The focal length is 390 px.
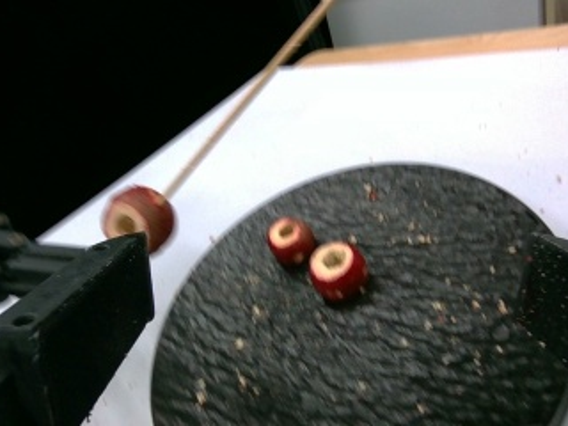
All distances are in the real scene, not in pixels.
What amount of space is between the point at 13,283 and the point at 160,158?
0.344 metres

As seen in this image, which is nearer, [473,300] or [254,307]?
[473,300]

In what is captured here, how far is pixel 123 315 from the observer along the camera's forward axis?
0.260ft

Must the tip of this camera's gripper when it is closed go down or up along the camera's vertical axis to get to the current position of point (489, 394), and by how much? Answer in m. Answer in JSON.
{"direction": "down", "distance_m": 0.060}

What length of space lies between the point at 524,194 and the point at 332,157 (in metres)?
0.158

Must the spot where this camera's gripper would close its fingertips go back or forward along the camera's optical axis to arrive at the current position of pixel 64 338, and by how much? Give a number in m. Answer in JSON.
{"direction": "back", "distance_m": 0.050}

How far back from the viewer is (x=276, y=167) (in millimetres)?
366

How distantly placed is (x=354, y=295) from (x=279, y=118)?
29.8 centimetres

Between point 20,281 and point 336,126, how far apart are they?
284mm

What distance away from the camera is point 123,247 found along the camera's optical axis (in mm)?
83

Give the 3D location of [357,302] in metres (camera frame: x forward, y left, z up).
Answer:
(0.201, -0.039, -0.047)

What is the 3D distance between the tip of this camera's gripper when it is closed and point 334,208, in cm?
14.7

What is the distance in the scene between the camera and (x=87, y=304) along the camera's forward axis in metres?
0.068

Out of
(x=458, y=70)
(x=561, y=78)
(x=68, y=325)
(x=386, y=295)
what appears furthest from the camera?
(x=458, y=70)

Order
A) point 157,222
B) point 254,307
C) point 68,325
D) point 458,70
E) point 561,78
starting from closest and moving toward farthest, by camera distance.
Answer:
1. point 68,325
2. point 157,222
3. point 254,307
4. point 561,78
5. point 458,70

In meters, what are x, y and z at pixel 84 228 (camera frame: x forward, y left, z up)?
(0.447, 0.227, -0.017)

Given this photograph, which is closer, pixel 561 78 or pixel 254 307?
pixel 254 307

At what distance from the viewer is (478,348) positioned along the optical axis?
153mm

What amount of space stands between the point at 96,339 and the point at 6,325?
1.6 centimetres

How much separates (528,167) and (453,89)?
0.133 m

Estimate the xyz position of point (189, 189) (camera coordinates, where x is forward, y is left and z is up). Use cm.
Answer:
(41.6, 10.1, 2.6)

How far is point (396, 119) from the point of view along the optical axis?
33.9 cm

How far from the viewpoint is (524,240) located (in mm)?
172

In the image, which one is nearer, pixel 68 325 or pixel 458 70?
pixel 68 325

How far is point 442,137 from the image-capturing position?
29.0 centimetres

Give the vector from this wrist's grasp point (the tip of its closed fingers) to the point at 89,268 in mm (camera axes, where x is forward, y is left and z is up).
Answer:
(-37, 50, -4)

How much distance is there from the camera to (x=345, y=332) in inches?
7.53
